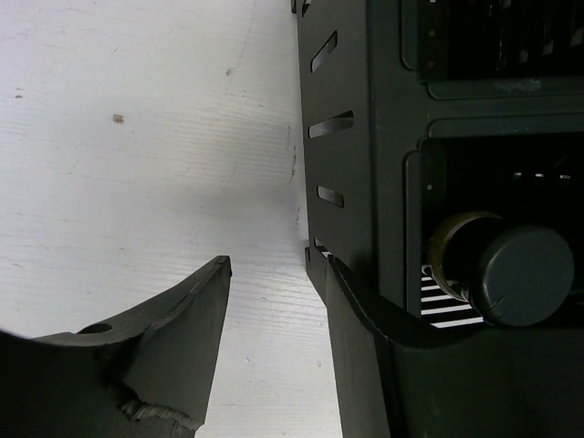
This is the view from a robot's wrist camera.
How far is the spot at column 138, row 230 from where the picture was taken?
roughly 22.9 centimetres

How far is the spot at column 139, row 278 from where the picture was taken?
roughly 23.5 centimetres

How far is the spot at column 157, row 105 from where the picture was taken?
roughly 21.7 centimetres

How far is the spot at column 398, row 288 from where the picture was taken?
roughly 12.0 centimetres

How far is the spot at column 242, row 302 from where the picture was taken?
roughly 24.8 centimetres

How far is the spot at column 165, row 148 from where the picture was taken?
roughly 22.2 centimetres

